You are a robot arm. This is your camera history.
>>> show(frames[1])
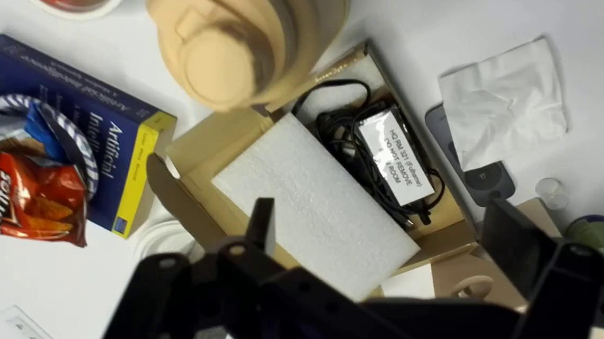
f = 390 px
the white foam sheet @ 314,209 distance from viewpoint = 43.9 cm.
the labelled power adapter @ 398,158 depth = 40.2 cm.
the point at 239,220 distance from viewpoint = 44.6 cm.
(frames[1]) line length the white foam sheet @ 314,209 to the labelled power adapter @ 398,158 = 10.9 cm.
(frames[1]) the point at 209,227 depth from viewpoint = 43.9 cm.
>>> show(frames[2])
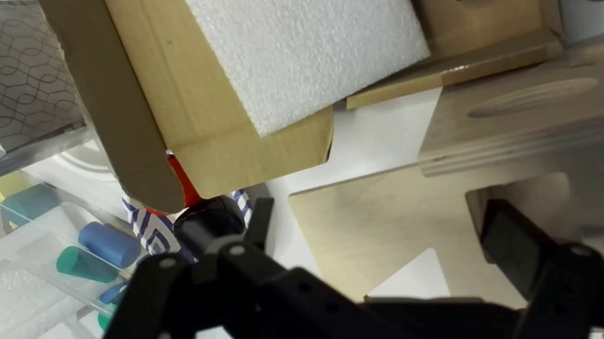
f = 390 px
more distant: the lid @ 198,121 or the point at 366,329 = The lid @ 198,121.
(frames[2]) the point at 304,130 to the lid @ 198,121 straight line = 7.0 cm.
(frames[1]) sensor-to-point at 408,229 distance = 49.8 cm.
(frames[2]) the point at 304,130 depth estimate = 25.1 cm.
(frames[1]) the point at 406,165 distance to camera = 40.3 cm.
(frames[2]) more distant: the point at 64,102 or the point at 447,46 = The point at 64,102.
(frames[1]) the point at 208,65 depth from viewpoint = 17.6 cm.
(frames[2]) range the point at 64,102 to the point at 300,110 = 19.9 cm.
